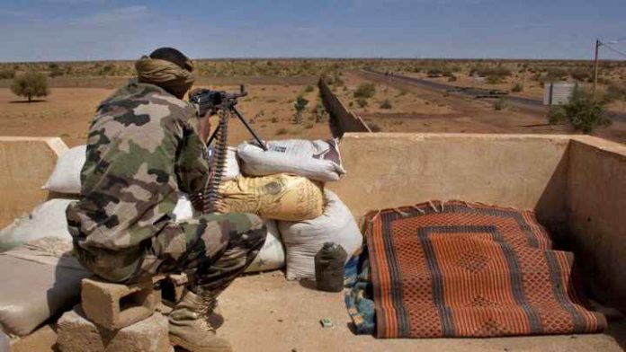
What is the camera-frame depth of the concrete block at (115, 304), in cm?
295.9
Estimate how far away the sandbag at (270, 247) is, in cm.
470.3
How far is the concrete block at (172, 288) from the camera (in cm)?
356.1
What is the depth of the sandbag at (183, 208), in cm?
453.5
